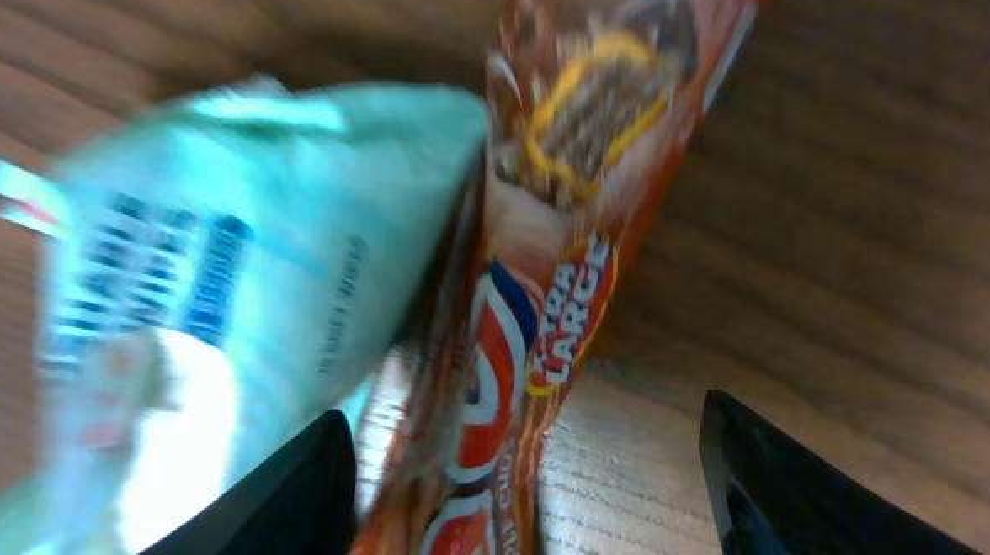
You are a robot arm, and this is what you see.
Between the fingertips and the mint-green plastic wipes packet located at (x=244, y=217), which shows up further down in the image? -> the fingertips
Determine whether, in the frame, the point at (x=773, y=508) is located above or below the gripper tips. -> below
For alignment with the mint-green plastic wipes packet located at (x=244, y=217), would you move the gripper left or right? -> left
